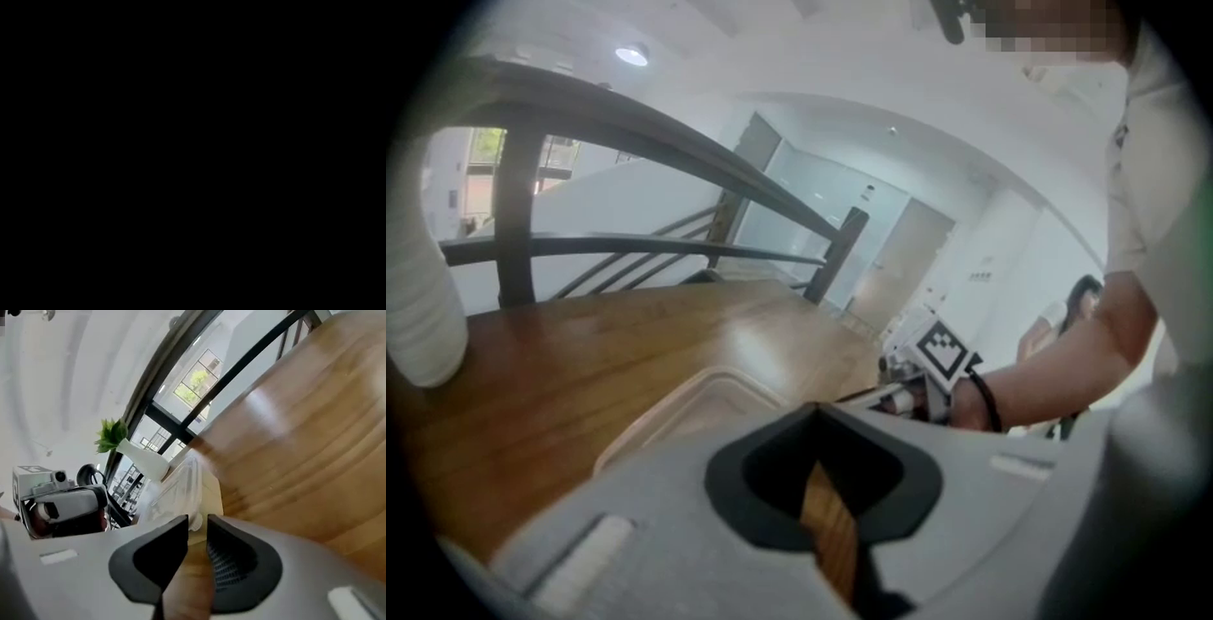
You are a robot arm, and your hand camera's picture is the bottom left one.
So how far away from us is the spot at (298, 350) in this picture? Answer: About 17.9 centimetres
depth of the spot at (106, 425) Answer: About 39.1 centimetres
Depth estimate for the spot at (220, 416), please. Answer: About 35.5 centimetres
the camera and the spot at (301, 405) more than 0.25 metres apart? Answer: No
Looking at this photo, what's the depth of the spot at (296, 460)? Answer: About 10.4 centimetres
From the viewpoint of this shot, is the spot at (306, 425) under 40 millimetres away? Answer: No
